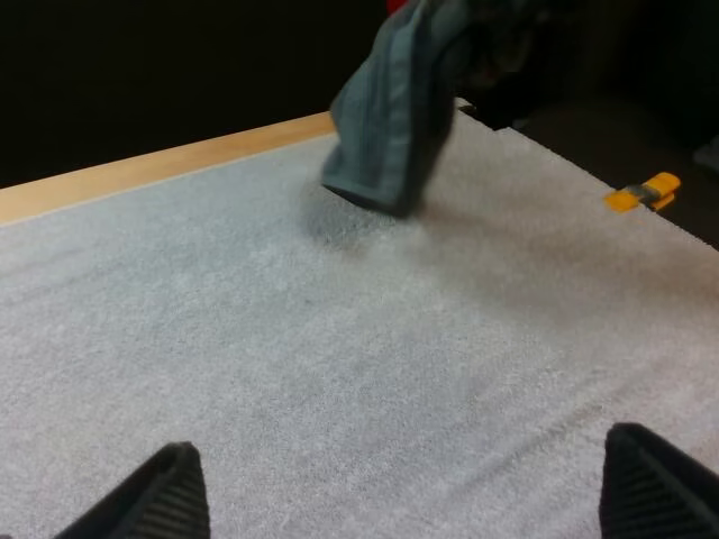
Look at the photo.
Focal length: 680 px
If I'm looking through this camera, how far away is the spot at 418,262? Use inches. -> approx. 22.1 in
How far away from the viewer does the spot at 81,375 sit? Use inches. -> approx. 17.0 in
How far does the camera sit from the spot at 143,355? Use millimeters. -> approx. 448 mm
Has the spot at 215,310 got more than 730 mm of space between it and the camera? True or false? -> false
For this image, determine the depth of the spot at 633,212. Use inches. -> approx. 26.4 in
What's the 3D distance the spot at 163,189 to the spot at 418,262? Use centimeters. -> approx. 22.6 cm
